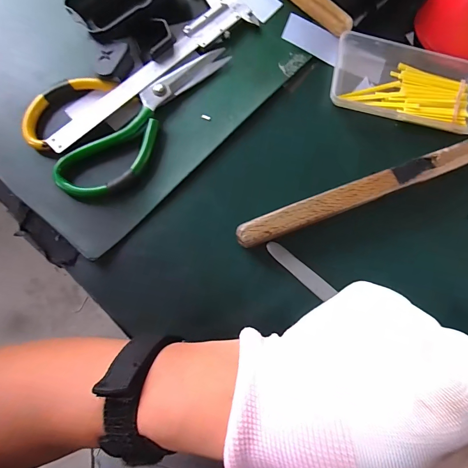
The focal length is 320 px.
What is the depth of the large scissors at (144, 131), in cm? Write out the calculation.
Opposite edges: (63, 193), (231, 57)
Physical size across the line of sight: about 19.8 cm
Apparent size = sqrt((231 - 63)^2 + (193 - 57)^2) = 216 px
Distance from the camera = focal length * physical size / apparent size = 320 * 19.8 / 216 = 29.3 cm
